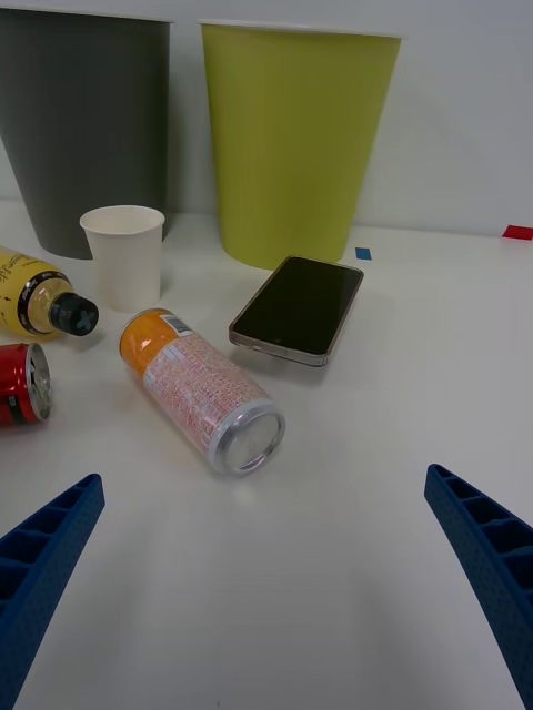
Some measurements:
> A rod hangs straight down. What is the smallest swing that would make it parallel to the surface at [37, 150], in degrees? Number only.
8
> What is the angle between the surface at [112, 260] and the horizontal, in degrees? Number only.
77
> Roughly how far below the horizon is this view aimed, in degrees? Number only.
36
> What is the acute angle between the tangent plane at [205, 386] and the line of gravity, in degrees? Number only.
69
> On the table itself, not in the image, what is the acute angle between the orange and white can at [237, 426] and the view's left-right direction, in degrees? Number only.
50
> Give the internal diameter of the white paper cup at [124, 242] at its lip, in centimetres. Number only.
6.2
